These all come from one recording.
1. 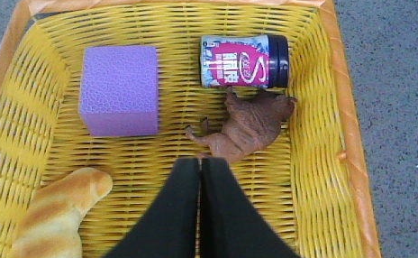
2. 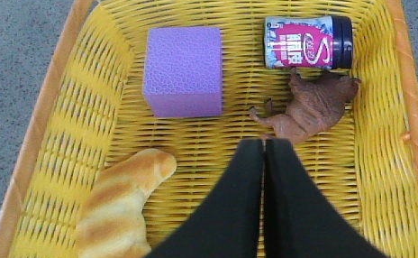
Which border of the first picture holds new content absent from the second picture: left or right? right
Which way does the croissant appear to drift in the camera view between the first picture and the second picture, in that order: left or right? right
